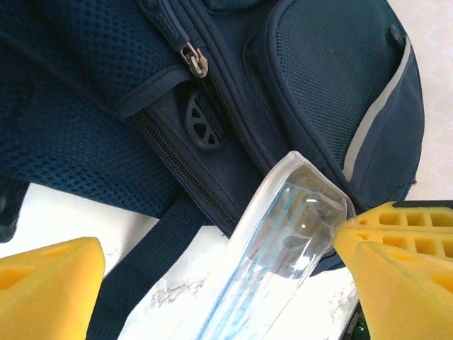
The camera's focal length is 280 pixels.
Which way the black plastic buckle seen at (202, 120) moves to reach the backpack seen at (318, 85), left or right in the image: right.
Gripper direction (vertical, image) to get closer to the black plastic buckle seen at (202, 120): up.
